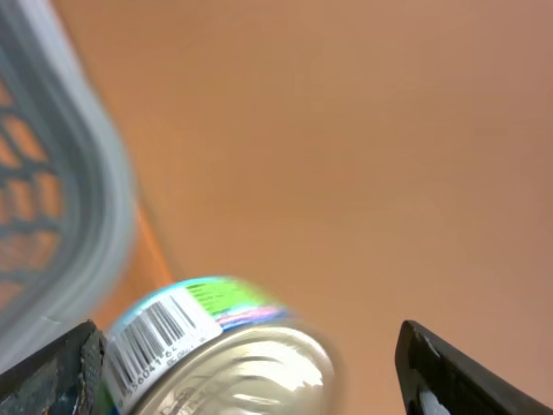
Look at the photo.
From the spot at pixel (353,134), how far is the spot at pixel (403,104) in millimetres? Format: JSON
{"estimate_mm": 71}

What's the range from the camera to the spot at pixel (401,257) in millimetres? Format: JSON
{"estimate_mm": 561}

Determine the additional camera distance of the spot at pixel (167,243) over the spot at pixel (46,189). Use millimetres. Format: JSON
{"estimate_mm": 458}

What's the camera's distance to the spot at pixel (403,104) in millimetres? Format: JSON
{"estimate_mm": 469}

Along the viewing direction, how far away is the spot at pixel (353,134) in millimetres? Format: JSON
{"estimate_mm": 502}

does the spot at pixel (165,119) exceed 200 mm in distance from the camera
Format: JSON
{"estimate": true}

